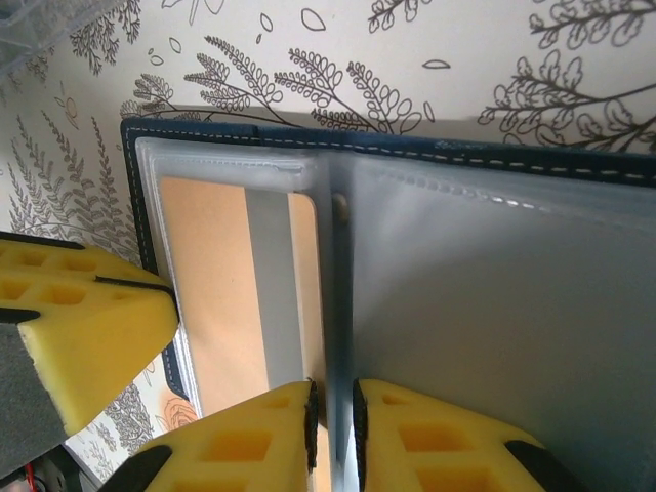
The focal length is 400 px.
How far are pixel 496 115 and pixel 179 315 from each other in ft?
0.342

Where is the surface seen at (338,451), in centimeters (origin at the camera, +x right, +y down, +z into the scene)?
(0.2, 5.1, 10.0)

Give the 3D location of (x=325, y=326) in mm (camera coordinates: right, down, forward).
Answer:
(-1, 18, 87)

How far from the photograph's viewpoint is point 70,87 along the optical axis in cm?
14.9

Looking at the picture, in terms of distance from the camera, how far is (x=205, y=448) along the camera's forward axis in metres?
0.063

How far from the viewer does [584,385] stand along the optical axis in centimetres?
6.4

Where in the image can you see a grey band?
(271, 278)

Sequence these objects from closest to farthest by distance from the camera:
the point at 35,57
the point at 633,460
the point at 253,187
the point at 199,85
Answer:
the point at 633,460 < the point at 253,187 < the point at 199,85 < the point at 35,57

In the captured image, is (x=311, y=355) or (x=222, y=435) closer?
(x=222, y=435)

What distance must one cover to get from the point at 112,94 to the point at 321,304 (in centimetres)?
10.7

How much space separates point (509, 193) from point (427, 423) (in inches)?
1.66

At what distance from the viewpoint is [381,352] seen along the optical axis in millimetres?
86

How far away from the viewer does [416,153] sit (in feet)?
0.243

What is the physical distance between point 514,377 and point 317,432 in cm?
4.8

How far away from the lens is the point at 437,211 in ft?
0.234

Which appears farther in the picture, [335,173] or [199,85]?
[199,85]

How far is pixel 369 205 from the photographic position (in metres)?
0.079

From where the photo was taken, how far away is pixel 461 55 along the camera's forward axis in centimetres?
6.8
